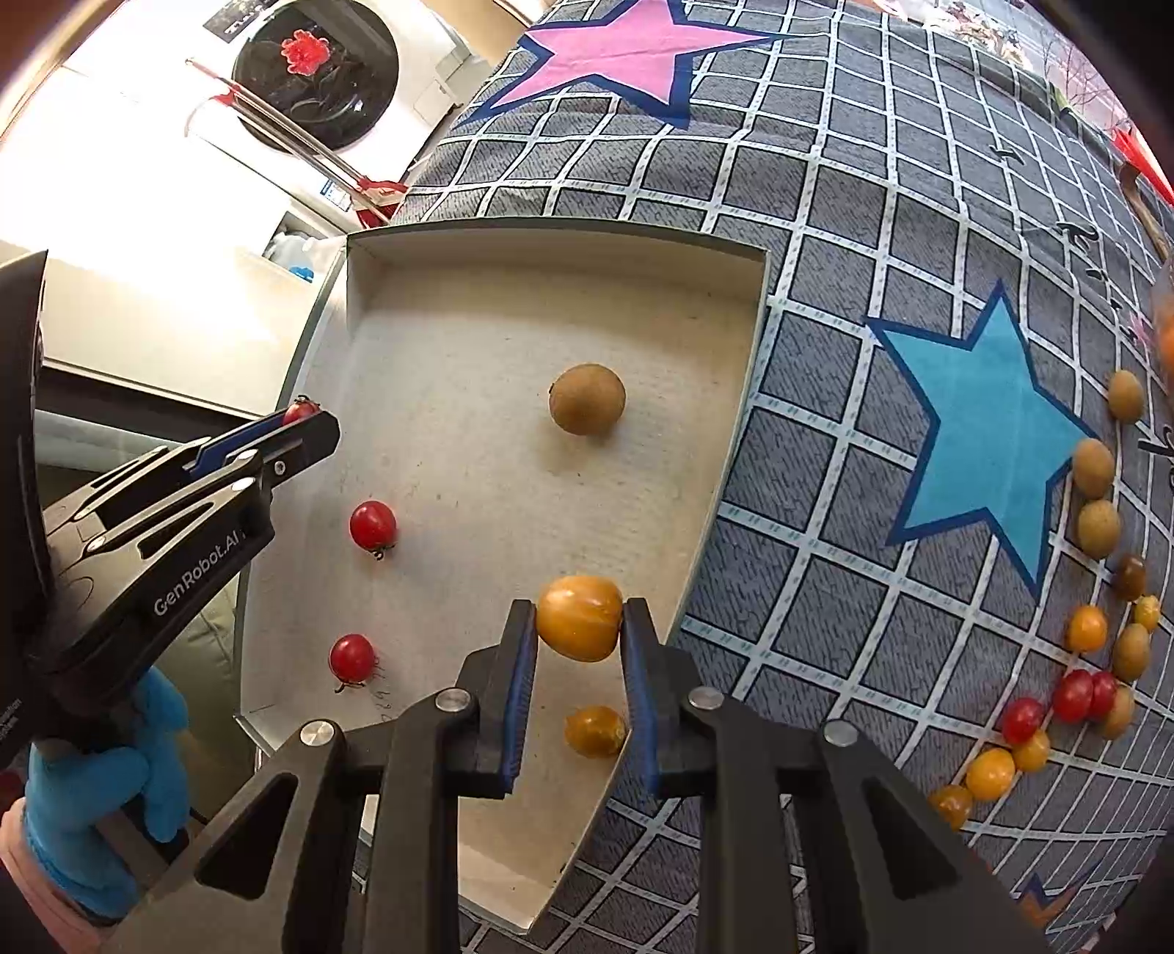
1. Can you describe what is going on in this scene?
A gripper is holding a small orange fruit over a shallow, pale box that has a few other small fruits in it. A second gripper, at the left, holds a small red fruit. The box rests on a dark grey cloth with a white grid and large stars, and more small fruits lie on the cloth to the right.
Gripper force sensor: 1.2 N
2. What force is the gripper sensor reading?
1.2 N
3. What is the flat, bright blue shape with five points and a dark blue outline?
A star printed on the cloth
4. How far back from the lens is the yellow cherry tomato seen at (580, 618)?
approximately 0.11 m
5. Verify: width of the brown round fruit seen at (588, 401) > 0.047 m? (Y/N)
N
